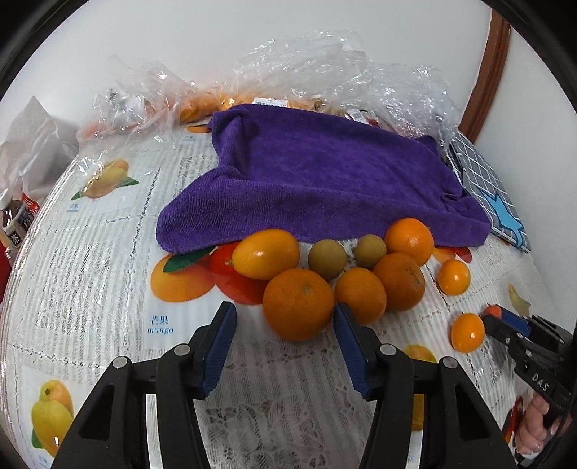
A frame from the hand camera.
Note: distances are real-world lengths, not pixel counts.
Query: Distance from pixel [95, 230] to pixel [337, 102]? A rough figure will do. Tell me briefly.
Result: About 40 cm, straight-line.
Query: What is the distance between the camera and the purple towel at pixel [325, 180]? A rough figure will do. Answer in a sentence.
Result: It's 22 cm away.
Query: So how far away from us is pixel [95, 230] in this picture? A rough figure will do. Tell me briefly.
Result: About 14 cm from the camera.
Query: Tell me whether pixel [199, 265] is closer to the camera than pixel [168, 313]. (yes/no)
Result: no
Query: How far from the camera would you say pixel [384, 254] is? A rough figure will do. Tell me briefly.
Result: Maybe 15 cm.
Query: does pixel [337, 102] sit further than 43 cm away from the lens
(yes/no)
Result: no
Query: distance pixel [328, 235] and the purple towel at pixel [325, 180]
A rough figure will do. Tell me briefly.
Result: Close to 8 cm.
